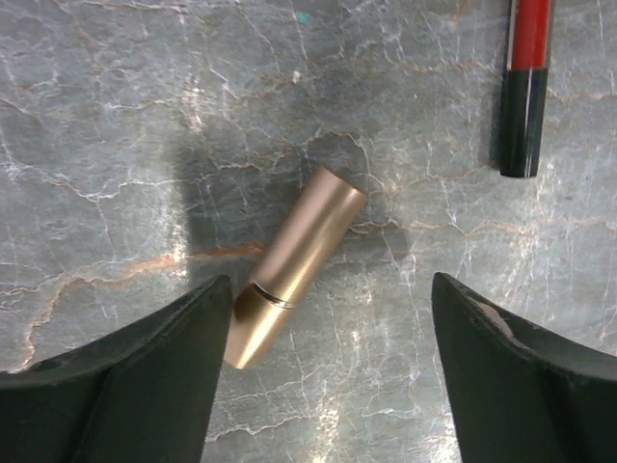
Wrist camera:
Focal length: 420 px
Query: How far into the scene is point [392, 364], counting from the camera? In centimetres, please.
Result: 18.2 cm
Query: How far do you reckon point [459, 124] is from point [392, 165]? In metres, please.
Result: 0.029 m
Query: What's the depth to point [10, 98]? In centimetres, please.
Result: 13.8 cm
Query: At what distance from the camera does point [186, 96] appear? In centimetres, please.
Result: 14.2 cm
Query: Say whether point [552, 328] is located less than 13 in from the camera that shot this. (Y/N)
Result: Y
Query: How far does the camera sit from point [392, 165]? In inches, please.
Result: 6.1 in
